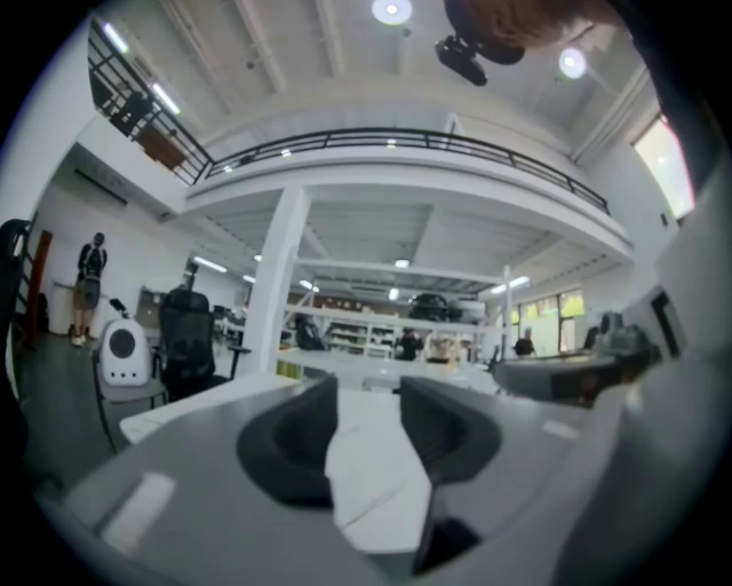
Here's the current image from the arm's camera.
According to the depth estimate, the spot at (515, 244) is 2.33 meters from the camera.
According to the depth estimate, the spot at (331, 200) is 2.10 meters from the camera.
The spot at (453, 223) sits 2.23 meters from the camera.
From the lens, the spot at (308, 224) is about 2.68 meters away.
